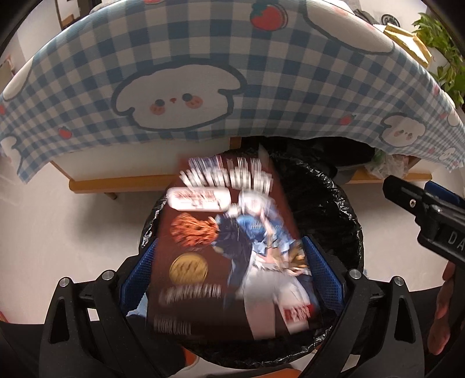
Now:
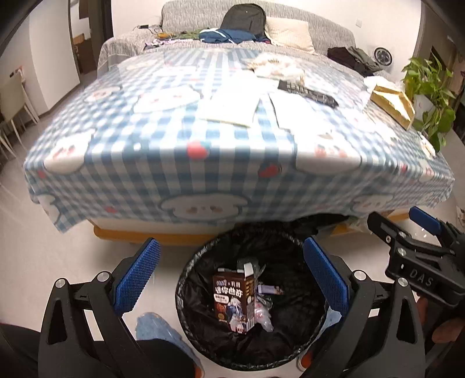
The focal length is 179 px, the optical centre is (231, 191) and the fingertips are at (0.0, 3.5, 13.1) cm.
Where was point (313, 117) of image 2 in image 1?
out of view
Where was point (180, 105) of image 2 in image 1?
out of view
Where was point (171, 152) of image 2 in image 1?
[122, 5]
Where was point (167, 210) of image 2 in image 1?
[125, 115]
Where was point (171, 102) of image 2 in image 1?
out of view
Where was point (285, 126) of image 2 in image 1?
out of view
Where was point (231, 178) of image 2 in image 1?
[209, 29]
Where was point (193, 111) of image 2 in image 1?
out of view
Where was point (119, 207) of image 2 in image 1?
[71, 125]
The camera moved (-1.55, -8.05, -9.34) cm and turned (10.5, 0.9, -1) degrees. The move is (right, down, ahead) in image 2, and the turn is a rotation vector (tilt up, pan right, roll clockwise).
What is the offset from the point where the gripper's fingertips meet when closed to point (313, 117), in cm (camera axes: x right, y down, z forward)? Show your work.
Match in image 1: out of view, so can't triangulate
Depth ≈ 20.8 cm
Right of the camera ≈ 11.1 cm
Down from the camera ≈ -10.0 cm
From the fingertips = (right, down, depth) - fingertips = (11.1, -10.0, 20.8) - (0.0, 3.5, 13.1) = (11.1, -13.5, 7.7) cm
Between the fingers? no
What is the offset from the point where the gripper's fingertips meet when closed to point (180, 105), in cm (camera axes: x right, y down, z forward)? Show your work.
Match in image 1: out of view, so can't triangulate
Depth ≈ 21.5 cm
Right of the camera ≈ -6.8 cm
Down from the camera ≈ -11.6 cm
From the fingertips = (right, down, depth) - fingertips = (-6.8, -11.6, 21.5) - (0.0, 3.5, 13.1) = (-6.8, -15.1, 8.4) cm
Between the fingers? no
